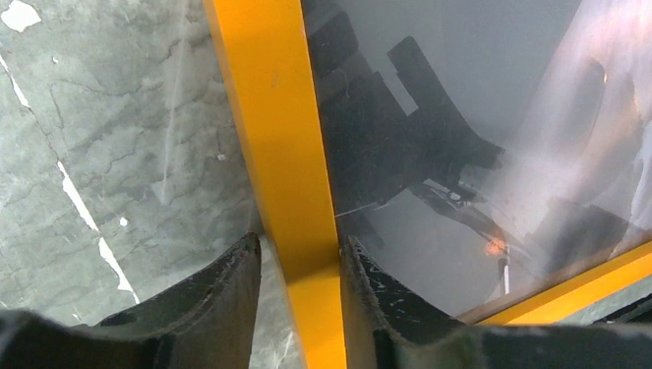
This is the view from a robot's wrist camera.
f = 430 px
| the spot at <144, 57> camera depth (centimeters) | 11.1 |
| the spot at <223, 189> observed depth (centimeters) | 13.7 |
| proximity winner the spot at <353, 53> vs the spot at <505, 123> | spot at <353, 53> |
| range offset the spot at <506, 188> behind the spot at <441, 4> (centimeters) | 5.0 |
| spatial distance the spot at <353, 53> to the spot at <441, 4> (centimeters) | 3.0 |
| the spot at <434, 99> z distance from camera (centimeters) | 14.4 |
